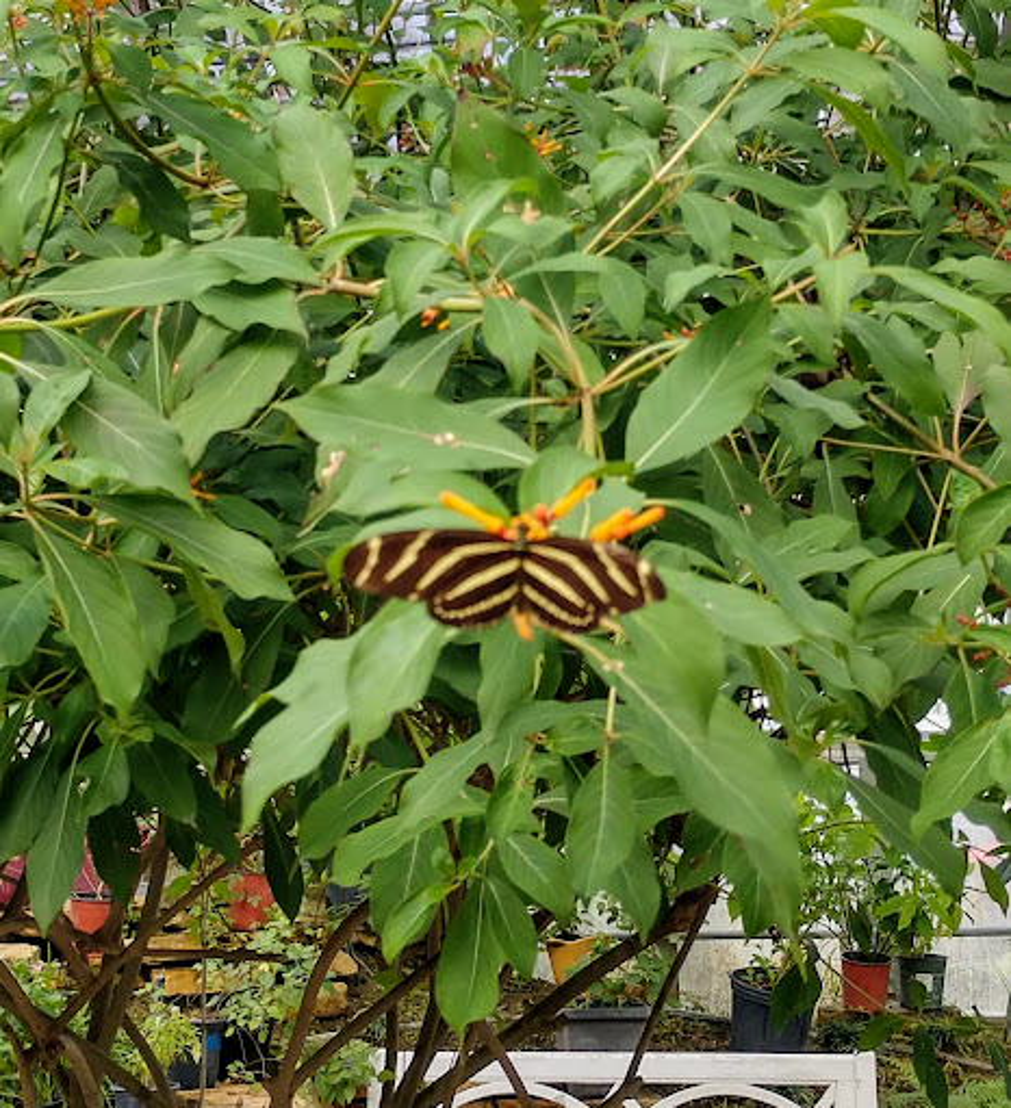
Prompt: The butterfly wing @ (441, 573) or the green leaf @ (406, 428), which one's closer?
Response: the butterfly wing

Prompt: Tell me if the butterfly wing @ (441, 573) would slide into a 10 mm opening without touching the sides. (Y/N)
Response: N

Prompt: What size is the butterfly wing @ (441, 573) along its longest edge? (Unit: millimetres)
Response: 44 mm

